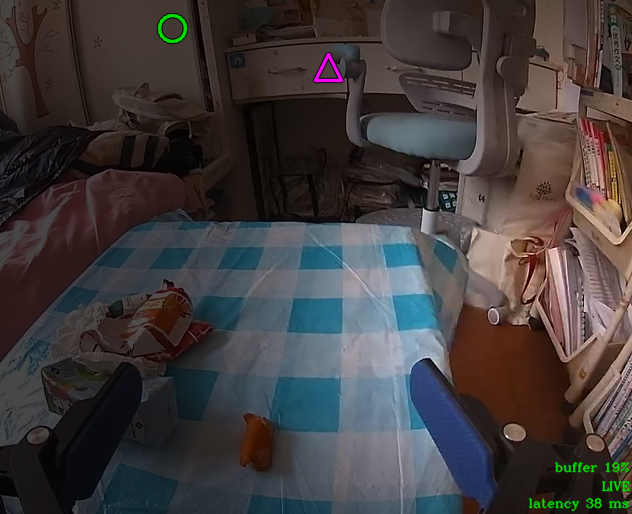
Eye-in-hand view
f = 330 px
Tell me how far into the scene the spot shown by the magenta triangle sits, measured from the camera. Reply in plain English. I'd say 988 mm.
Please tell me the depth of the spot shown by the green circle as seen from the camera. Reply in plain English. It's roughly 898 mm from the lens.
